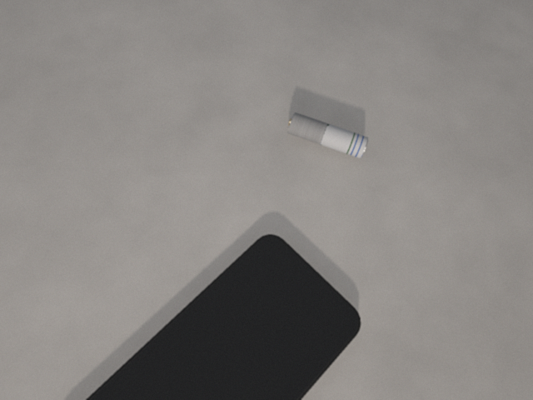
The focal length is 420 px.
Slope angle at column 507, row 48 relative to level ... 0 degrees
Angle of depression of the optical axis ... 66 degrees
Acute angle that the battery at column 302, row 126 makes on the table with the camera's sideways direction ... 20 degrees
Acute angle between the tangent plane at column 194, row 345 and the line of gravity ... 90 degrees
